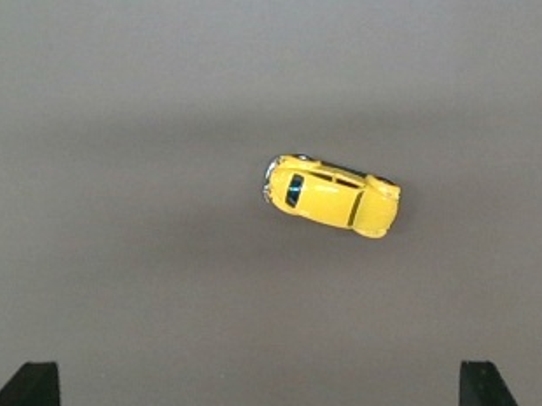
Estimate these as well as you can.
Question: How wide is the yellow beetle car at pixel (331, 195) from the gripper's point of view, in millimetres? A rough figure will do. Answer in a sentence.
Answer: Edge to edge, the yellow beetle car at pixel (331, 195) spans 46 mm.

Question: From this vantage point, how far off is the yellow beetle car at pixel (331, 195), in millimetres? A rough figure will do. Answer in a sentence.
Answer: The estimated depth of the yellow beetle car at pixel (331, 195) from the camera is 523 mm.

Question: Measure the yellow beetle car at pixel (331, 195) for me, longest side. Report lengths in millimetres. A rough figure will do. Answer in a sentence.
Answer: Physically, the yellow beetle car at pixel (331, 195) is about 107 mm in length.

